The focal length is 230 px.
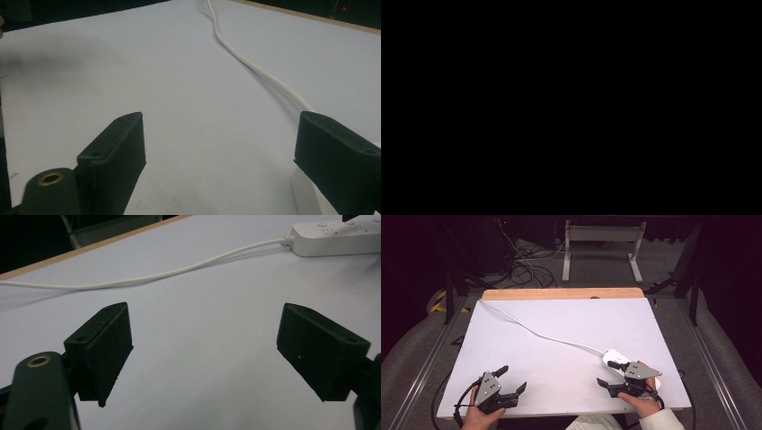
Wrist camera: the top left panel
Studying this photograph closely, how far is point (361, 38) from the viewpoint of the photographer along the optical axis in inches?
14.09

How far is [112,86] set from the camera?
0.876 ft

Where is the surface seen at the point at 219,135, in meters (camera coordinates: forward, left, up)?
(0.195, -0.025, -0.024)

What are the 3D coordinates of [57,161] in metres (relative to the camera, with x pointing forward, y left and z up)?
(0.179, 0.104, -0.043)

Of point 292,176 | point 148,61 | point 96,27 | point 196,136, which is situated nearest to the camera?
point 292,176

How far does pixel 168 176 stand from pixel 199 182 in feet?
0.076

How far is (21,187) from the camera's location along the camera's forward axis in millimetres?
161

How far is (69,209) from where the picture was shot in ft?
0.164

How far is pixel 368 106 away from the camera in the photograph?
218 millimetres

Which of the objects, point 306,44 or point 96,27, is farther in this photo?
point 96,27

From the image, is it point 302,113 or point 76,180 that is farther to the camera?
point 302,113

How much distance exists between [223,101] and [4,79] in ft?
0.909

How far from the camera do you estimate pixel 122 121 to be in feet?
0.289

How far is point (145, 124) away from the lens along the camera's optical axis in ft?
0.690

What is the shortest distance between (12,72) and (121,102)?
0.181 metres

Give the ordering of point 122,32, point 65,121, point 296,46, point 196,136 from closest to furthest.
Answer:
point 196,136 < point 65,121 < point 296,46 < point 122,32

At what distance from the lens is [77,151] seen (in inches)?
7.37

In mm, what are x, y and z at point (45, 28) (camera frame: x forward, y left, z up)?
(456, 288, 157)

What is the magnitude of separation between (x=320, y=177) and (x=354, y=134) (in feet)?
0.063

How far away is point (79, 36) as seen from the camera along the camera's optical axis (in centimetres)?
41.0

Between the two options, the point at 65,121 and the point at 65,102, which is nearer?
the point at 65,121

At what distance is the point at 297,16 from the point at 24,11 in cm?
47.0

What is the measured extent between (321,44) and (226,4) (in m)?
0.295
